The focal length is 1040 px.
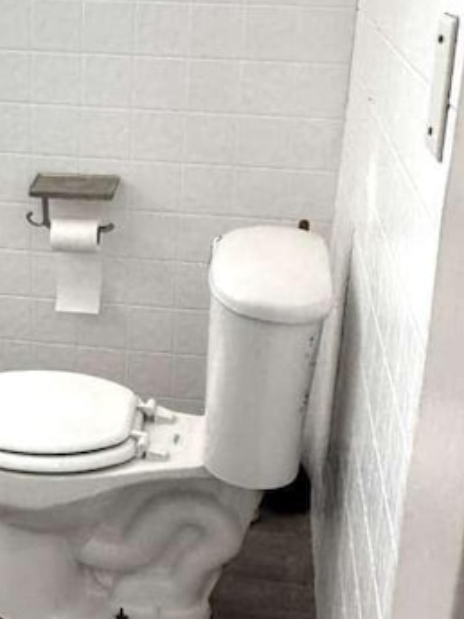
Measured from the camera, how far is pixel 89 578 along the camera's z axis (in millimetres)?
2049

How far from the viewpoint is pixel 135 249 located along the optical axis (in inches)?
97.8

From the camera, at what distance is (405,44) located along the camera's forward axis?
4.86ft

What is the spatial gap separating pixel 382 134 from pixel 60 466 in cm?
79

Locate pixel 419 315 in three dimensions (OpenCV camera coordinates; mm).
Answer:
(206, 7, 1183)

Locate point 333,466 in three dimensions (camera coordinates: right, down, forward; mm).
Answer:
(196, 309, 2076)

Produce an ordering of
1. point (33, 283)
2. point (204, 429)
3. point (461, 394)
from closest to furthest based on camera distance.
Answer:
point (461, 394) < point (204, 429) < point (33, 283)

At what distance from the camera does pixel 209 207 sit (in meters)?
2.45

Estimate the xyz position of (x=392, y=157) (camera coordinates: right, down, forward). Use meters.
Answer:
(0.23, -0.22, 1.52)

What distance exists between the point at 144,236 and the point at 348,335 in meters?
0.70

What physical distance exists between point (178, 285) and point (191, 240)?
0.38 ft

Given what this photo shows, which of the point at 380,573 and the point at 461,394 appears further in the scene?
the point at 380,573

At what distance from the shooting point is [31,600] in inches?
79.2

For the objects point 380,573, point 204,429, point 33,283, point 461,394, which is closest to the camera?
point 461,394

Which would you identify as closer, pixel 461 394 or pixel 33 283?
pixel 461 394

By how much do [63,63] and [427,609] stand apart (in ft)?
6.56

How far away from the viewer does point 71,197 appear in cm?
234

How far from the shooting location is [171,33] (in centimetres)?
232

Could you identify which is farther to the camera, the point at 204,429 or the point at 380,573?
the point at 204,429

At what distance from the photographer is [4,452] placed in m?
1.83

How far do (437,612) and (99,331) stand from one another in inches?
82.4

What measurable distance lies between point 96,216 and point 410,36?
3.74ft

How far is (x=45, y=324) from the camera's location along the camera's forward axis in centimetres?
257
